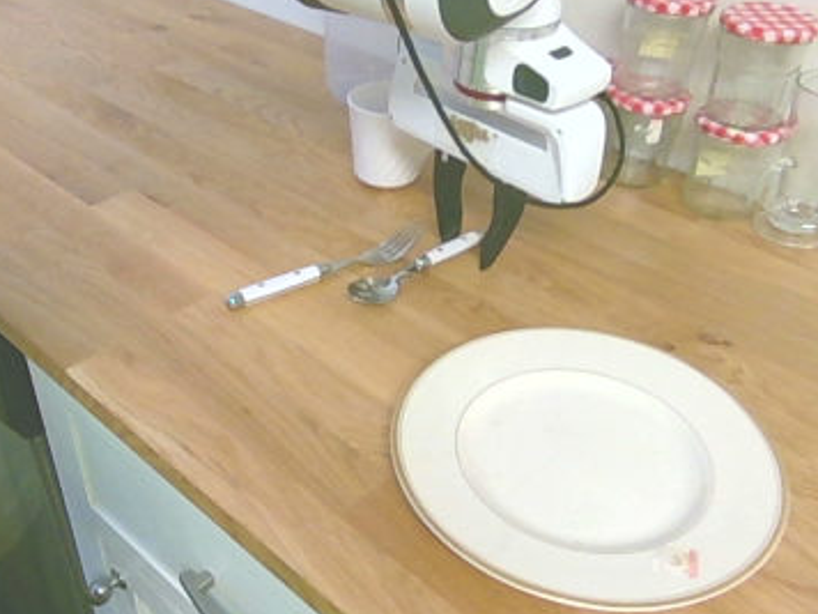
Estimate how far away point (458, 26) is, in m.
0.561
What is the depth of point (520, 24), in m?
0.635
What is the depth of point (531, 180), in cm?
69.3
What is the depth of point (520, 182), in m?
0.703
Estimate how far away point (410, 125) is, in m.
0.772
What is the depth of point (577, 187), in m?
0.671
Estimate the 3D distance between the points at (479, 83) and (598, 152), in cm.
10.3
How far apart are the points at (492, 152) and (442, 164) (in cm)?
6.8
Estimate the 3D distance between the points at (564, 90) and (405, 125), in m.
0.181
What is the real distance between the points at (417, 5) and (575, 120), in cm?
15.7
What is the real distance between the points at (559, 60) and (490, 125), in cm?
7.8
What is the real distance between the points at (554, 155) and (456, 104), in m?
0.104
